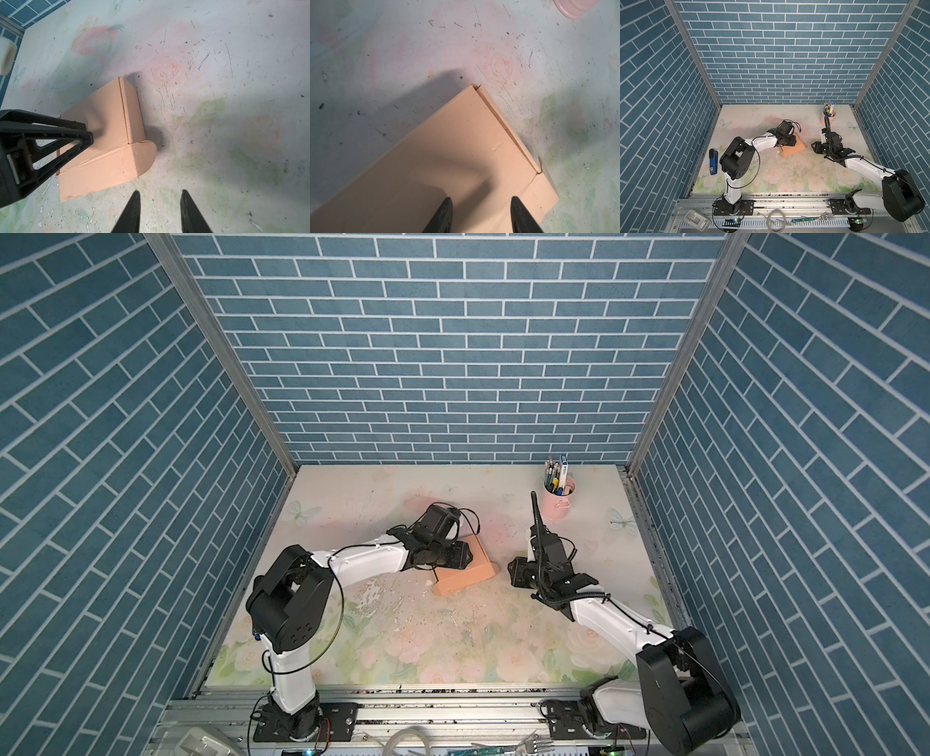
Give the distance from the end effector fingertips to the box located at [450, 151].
4.1 centimeters
